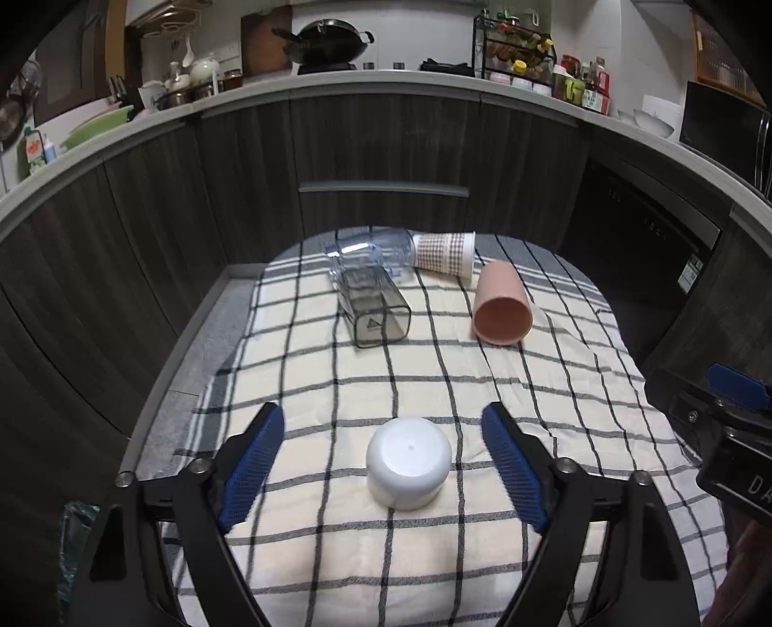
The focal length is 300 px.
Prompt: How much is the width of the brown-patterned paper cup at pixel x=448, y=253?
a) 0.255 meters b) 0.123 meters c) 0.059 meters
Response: c

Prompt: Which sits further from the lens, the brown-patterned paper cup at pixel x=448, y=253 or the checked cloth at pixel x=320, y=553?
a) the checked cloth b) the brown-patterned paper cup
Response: b

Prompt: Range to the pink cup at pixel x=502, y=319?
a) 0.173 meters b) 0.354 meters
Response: b

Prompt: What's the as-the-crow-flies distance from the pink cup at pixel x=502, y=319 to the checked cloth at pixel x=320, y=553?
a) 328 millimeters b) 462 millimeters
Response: a

